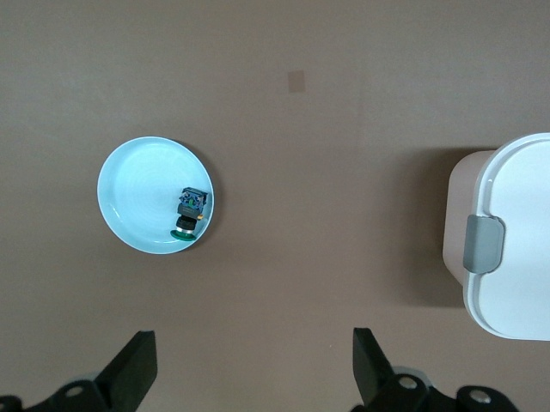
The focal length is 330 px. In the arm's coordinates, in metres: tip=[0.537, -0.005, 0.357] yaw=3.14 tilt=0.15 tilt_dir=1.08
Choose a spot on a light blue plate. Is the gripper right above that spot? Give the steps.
Light blue plate: pixel (143, 176)
Spot straight below the gripper: (286, 199)
Error right in the picture ~ -0.224 m
Error up in the picture ~ 0.040 m
Picture right, in the arm's axes = (cos(yaw), sin(yaw)) = (cos(3.14), sin(3.14)) = (-1.000, 0.002)
Picture up, in the arm's axes = (-sin(yaw), cos(yaw)) = (-0.002, -1.000)
Move = error right * picture right + error up * picture up = -0.224 * (-1.000, 0.002) + 0.040 * (-0.002, -1.000) = (0.224, -0.040) m
Target = tip + move = (0.537, -0.005) + (0.224, -0.040) = (0.761, -0.045) m
Length of the move = sqrt(0.224**2 + (-0.040)**2) = 0.228 m
Lined up (within 0.02 m)? 0.228 >= 0.02, so no
